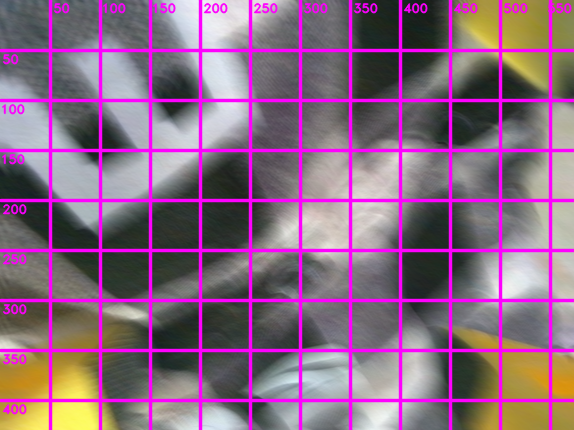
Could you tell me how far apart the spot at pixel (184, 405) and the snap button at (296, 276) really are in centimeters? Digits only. 5.2
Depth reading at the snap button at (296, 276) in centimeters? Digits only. 9.8
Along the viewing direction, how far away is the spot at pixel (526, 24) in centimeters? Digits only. 7.7
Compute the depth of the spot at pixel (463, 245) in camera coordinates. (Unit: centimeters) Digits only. 13.6
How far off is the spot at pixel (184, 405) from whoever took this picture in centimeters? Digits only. 10.4
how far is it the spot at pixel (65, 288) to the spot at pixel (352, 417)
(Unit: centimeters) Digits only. 11.3
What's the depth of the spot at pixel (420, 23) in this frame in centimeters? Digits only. 8.7
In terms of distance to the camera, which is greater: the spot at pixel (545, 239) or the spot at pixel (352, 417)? spot at pixel (545, 239)
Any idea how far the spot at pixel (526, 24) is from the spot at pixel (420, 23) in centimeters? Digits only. 2.3
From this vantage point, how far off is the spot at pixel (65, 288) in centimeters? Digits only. 7.0
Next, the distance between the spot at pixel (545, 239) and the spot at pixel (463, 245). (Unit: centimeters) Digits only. 21.5
